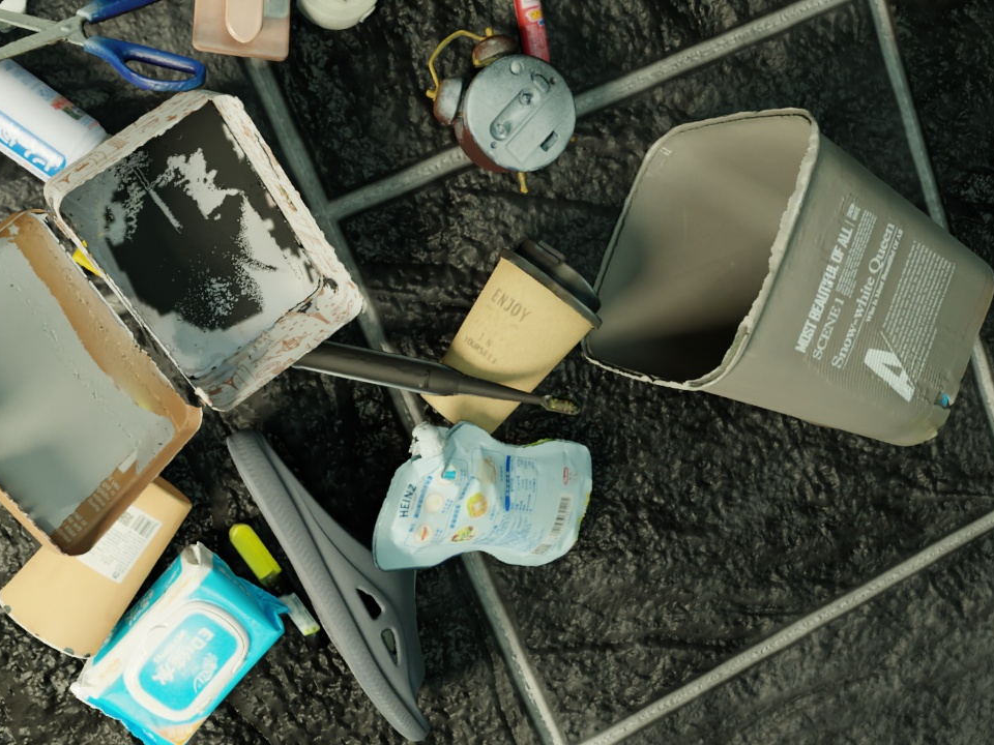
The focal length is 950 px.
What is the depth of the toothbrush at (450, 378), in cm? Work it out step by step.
Edge pixels: (305, 354), (580, 409)
Real size across the view ≈ 19.7 cm
Size in the image = √((580 − 305)² + (409 − 354)²) = 280 px
Distance = focal length × real size / size in the image = 950 × 19.7 / 280 = 66.8 cm
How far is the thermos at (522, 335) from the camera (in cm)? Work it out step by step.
Edge pixels: (572, 268), (433, 409)
Real size across the view ≈ 14.8 cm
Size in the image = √((572 − 433)² + (409 − 268)²) = 198 px
Distance = focal length × real size / size in the image = 950 × 14.8 / 198 = 71.0 cm
